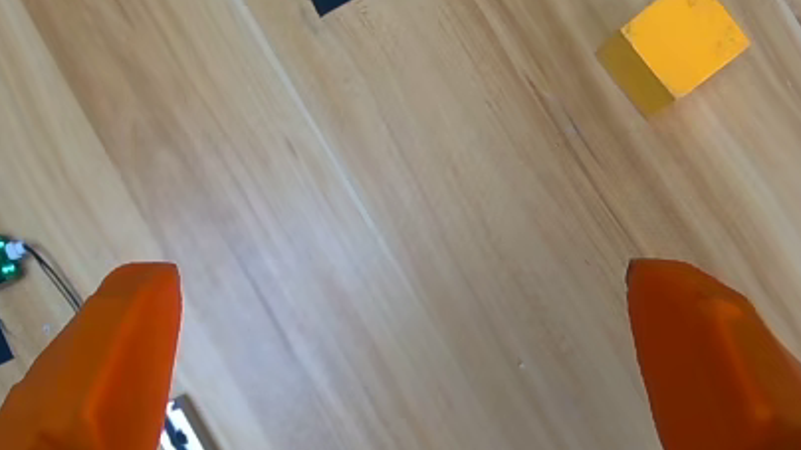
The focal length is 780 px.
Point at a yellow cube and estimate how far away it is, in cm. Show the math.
Pixel: (685, 38)
Endpoints: (643, 10), (699, 82)
Span in pixels = sqrt((699 - 643)^2 + (82 - 10)^2) = 91 px
True span: about 3.8 cm
Distance from the camera = focal length * true span / span in pixels = 780 * 3.8 / 91 = 32.6 cm
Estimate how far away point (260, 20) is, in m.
0.367
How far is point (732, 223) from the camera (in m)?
0.353
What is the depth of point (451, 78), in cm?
36.2
